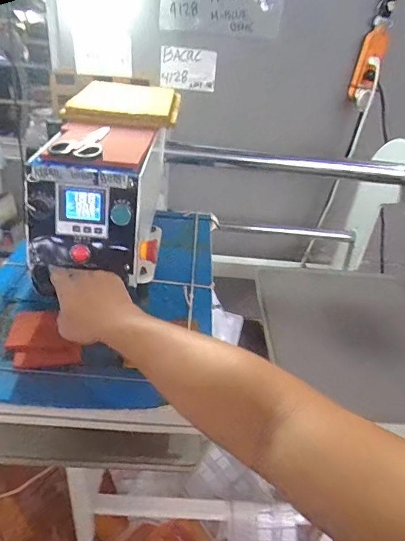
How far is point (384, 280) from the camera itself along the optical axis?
1124mm

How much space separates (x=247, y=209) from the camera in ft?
5.162

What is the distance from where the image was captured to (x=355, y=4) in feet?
3.515

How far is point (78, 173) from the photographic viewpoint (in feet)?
1.761

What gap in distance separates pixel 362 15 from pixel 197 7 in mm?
439

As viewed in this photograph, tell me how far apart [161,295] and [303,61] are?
107.1 centimetres

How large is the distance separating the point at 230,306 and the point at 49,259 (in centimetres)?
73.4

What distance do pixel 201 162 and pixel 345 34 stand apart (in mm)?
564

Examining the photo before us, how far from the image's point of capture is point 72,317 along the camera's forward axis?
482mm

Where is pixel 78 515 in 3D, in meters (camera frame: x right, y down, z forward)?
(-0.380, 0.751, 1.221)

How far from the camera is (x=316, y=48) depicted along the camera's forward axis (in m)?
1.276

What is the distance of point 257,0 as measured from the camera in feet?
3.365

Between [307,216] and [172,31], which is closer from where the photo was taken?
[172,31]

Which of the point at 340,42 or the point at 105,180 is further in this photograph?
the point at 340,42

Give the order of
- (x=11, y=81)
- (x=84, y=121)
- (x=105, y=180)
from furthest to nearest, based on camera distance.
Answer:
(x=11, y=81), (x=84, y=121), (x=105, y=180)

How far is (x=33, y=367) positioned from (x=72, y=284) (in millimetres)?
159

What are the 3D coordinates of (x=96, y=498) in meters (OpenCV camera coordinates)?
(-0.336, 0.720, 1.259)

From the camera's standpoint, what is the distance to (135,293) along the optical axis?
0.715 m

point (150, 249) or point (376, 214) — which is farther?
point (376, 214)

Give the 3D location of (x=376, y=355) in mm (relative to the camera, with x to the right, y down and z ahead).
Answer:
(377, 183, 861)

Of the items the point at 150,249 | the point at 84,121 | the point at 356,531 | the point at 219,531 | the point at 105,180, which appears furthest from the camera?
the point at 219,531

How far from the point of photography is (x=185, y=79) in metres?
1.130

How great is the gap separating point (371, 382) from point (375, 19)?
0.913 meters
